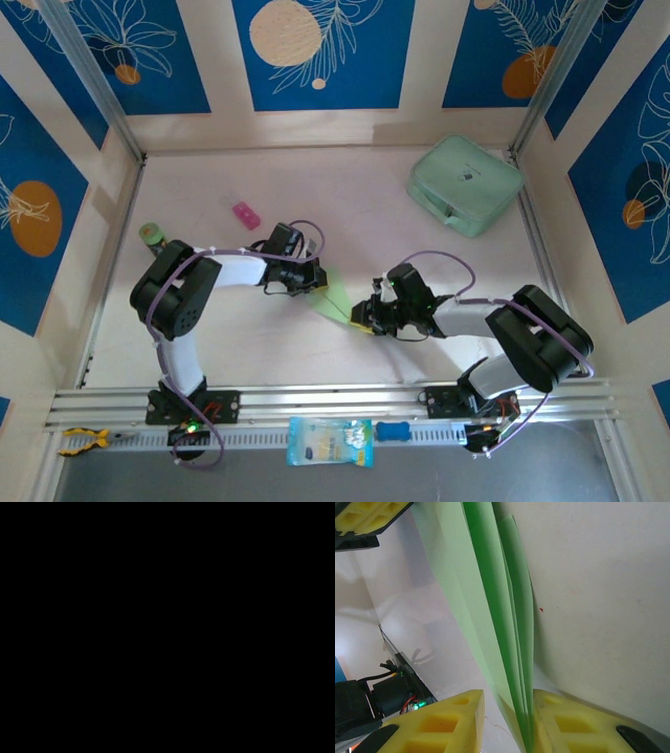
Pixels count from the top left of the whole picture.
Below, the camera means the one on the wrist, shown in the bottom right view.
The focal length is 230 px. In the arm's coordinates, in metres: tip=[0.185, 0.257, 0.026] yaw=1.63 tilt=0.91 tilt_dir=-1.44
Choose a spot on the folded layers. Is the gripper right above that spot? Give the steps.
Folded layers: pixel (494, 583)
Spot straight below the gripper: (507, 700)
Gap right in the image ≈ -0.014 m
Gap up in the image ≈ 0.046 m
Image right, in the arm's axes = (cos(yaw), sin(yaw)) = (cos(1.63), sin(1.63)) = (-0.059, 0.998)
Image up, in the arm's axes = (-sin(yaw), cos(yaw)) = (-0.998, -0.059)
Move = gap right · image right + gap up · image up = -0.014 · (-0.059, 0.998) + 0.046 · (-0.998, -0.059) = (-0.045, -0.017) m
New position = tip + move = (0.185, 0.257) + (-0.045, -0.017) = (0.140, 0.240) m
Distance to move = √((-0.045)² + (-0.017)²) = 0.048 m
Lined up (within 0.02 m)? 0.048 ≥ 0.02, so no
